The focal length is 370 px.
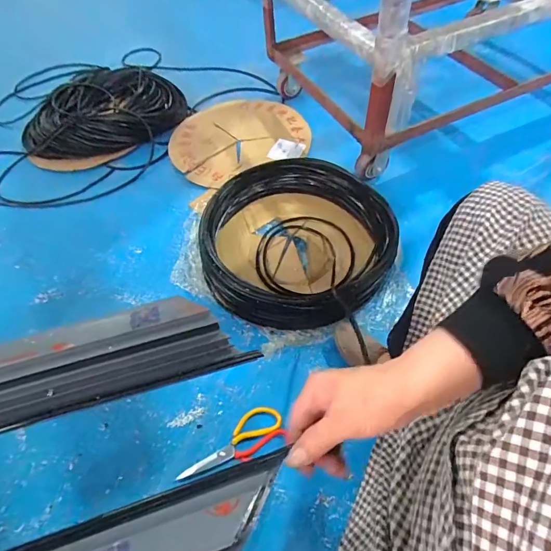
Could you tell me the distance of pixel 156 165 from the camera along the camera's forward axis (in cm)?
120.6

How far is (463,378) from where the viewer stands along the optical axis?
0.285 metres

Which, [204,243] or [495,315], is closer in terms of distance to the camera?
[495,315]

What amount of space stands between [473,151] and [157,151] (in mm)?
1016

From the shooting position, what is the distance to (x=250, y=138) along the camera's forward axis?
1.245 m

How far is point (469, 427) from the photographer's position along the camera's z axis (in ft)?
0.971

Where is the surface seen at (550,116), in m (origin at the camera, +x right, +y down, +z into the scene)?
(0.907, -0.525, 1.225)

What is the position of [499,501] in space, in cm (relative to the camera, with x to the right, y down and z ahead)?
(12.2, 12.3, 20.2)

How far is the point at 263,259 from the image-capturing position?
0.938 metres

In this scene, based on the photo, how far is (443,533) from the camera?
10.62 inches

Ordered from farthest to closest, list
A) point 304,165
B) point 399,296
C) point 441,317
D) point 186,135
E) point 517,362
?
point 186,135 → point 304,165 → point 399,296 → point 441,317 → point 517,362

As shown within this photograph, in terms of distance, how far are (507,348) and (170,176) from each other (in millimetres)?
1088

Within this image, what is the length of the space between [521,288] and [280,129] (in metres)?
1.109

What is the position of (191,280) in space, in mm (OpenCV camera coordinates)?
(-213, 13, 943)

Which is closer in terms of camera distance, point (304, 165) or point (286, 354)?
point (286, 354)

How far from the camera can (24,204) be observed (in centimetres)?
115.7

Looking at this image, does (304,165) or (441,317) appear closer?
(441,317)

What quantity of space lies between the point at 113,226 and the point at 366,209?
0.719 metres

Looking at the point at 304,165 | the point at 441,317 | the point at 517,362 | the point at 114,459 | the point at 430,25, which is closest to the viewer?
the point at 517,362

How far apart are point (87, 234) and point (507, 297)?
1.047 meters

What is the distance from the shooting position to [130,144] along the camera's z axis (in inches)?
49.18

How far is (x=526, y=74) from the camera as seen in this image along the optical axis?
4.864 ft

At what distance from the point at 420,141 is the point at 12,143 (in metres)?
1.406
